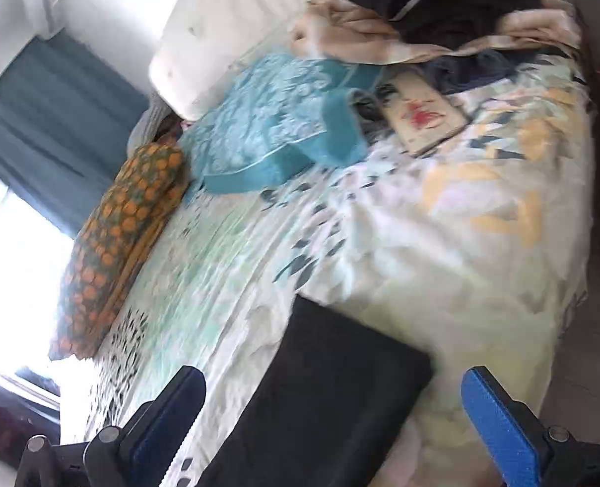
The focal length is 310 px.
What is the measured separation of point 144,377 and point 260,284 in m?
0.399

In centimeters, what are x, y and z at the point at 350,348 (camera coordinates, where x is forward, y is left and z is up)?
(21.7, -3.7, -7.9)

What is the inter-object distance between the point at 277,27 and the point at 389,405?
791mm

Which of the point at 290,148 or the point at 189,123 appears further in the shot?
the point at 189,123

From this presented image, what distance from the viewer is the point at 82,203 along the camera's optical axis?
1.859 m

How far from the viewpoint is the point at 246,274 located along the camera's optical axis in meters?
0.426

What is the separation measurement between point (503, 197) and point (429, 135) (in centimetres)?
13.8

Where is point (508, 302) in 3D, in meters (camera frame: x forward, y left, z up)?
(0.159, -0.133, -0.035)

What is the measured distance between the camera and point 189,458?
0.288m

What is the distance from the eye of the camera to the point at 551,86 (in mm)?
205

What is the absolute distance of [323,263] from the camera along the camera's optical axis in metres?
0.315

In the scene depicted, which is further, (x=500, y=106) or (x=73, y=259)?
(x=73, y=259)

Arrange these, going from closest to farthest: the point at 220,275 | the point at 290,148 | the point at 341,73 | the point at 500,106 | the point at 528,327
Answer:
the point at 528,327, the point at 500,106, the point at 341,73, the point at 290,148, the point at 220,275

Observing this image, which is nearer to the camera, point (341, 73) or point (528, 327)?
point (528, 327)

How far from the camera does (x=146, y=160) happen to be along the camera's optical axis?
3.254 feet

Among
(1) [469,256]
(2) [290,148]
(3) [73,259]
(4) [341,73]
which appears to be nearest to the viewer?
(1) [469,256]

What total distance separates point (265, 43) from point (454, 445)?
88.1 cm

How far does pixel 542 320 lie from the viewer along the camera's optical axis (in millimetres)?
146

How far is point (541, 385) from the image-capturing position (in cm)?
13.1

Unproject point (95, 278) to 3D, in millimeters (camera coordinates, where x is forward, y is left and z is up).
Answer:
(921, 746, -99)

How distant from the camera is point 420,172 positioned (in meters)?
0.282

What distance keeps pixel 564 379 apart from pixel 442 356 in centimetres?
50.8

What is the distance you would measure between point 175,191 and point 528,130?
1123mm
